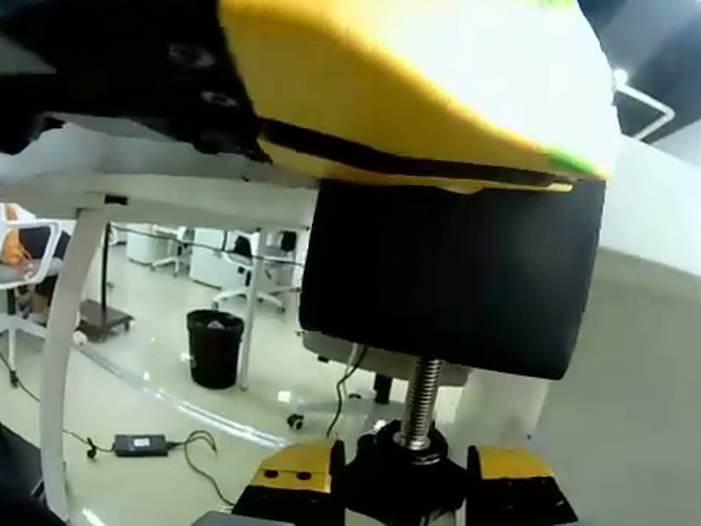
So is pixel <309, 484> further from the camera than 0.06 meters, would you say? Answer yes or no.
Yes.

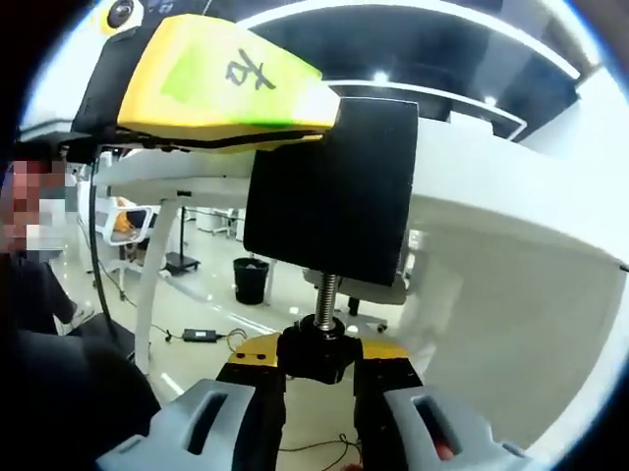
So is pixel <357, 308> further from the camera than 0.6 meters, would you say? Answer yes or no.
Yes.

